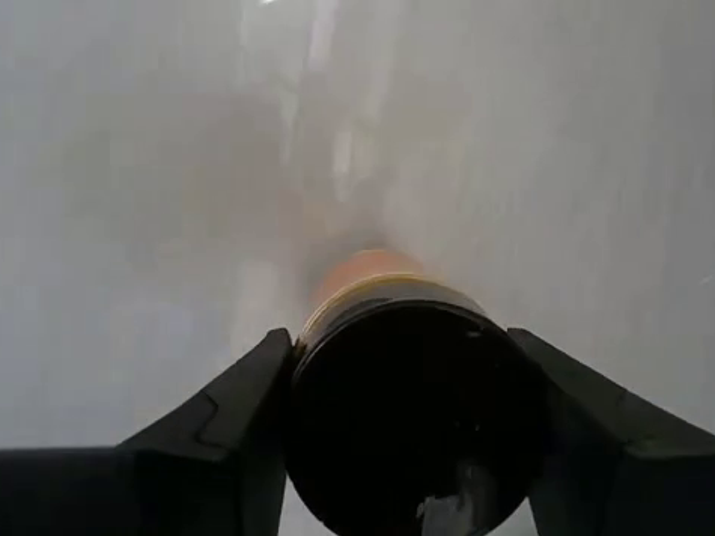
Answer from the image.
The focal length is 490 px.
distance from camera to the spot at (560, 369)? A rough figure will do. The spot at (560, 369) appears at a camera distance of 9 cm.
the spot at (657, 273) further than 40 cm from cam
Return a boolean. False
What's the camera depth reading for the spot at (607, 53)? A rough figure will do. The z-distance from the camera to the spot at (607, 53) is 20 cm.
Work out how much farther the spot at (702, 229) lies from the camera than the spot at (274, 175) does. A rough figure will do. The front-to-back separation from the spot at (274, 175) back to the spot at (702, 229) is 5 cm.
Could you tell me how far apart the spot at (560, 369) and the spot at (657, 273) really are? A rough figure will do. The Euclidean distance from the spot at (560, 369) to the spot at (657, 273) measures 19 cm.
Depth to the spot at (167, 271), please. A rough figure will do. The picture puts the spot at (167, 271) at a depth of 18 cm.
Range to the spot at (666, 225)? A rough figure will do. From the viewpoint of this photo, the spot at (666, 225) is 23 cm away.
